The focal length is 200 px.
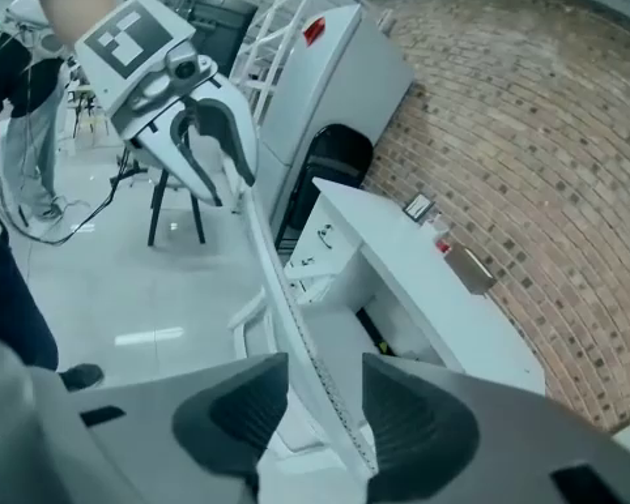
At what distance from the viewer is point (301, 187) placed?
1031 mm

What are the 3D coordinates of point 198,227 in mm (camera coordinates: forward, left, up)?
(1124, 723, 154)

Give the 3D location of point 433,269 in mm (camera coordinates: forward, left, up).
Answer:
(627, -418, -60)

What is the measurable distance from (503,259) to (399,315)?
57.6 centimetres

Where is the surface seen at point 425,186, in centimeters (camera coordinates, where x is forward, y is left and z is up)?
(94.9, -59.0, 36.2)

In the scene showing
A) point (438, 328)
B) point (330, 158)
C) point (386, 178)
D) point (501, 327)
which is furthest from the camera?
point (386, 178)

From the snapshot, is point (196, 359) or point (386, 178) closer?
point (196, 359)

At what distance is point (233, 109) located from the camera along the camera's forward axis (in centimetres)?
14.5

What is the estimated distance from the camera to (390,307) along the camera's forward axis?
3.305 feet

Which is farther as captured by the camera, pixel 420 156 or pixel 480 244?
pixel 420 156

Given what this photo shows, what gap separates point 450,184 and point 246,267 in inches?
49.39

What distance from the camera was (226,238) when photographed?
1346 millimetres

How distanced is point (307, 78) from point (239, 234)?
1.085 m

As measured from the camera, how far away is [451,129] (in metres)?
0.793

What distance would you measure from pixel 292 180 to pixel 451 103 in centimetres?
95.9

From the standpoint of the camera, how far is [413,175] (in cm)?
99.9

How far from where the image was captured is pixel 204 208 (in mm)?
1487

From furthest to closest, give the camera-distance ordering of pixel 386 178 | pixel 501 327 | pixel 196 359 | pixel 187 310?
pixel 386 178 > pixel 187 310 > pixel 196 359 > pixel 501 327

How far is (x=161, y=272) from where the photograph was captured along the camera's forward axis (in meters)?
0.939

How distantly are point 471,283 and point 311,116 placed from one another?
3.259 feet

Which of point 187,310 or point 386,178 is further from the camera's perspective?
point 386,178

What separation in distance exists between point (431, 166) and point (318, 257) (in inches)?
30.61

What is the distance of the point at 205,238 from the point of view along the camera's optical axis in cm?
126.3
